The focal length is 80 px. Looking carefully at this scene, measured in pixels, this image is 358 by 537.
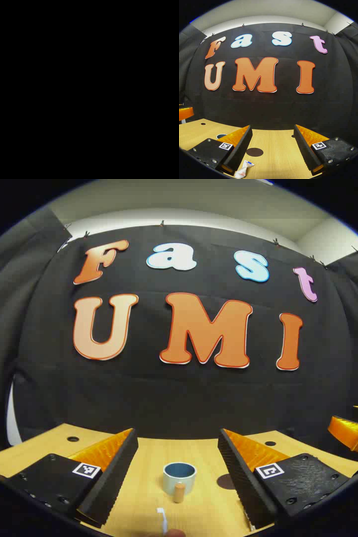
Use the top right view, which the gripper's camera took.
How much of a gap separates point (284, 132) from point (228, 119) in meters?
0.51

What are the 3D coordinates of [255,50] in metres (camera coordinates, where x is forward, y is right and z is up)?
(0.629, -0.119, 0.395)

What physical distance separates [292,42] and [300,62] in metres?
0.27

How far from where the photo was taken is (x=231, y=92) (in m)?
0.64

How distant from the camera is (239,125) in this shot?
62.7 centimetres

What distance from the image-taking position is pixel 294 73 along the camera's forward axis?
0.60 m

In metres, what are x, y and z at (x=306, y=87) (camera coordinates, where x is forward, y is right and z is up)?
(0.595, 0.307, 0.016)

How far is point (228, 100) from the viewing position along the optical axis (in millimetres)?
637

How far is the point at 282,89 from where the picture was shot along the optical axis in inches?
23.93

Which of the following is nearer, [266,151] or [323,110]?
[266,151]

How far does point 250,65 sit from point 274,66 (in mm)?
203

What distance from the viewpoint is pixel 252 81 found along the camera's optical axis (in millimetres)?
619

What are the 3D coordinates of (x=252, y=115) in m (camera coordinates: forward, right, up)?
(0.626, -0.135, -0.245)

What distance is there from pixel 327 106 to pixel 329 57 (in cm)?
57.7

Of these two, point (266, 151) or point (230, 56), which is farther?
point (230, 56)

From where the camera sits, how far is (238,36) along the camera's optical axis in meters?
0.65

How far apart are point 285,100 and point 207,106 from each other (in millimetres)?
770

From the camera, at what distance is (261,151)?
289mm

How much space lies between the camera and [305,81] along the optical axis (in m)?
0.60

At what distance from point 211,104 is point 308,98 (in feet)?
2.96
